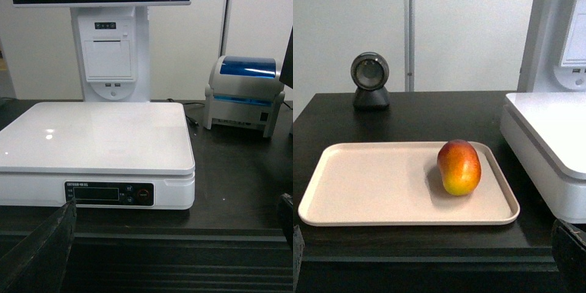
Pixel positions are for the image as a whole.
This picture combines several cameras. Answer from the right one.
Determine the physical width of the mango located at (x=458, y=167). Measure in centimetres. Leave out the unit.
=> 6.0
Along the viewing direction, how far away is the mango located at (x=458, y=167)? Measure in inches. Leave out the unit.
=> 17.2
